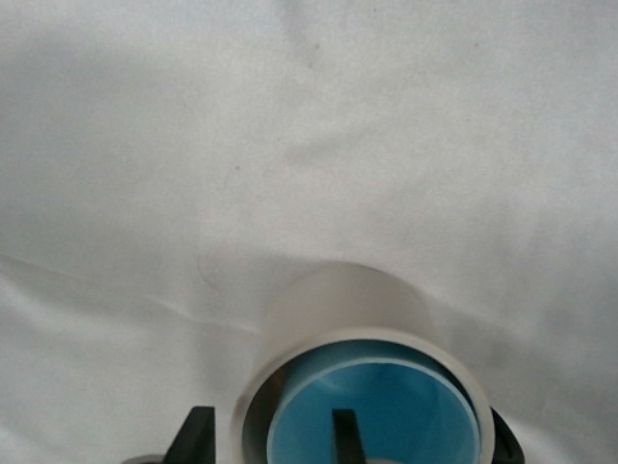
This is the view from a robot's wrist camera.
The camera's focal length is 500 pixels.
> which one closer to camera, the cloth located at <147, 142> or the white mug located at <337, 309>?
The white mug.
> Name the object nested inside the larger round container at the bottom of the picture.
A light-blue cup
> Is the blue cup located at <414, 425> more than 0.27 metres from where the picture was taken?
No.
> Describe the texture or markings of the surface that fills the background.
It is a pale, slightly shiny surface with soft wrinkles and a few tiny dark specks.
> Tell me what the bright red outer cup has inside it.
The outer cup is white, not bright red, and it has a blue cup inside it.
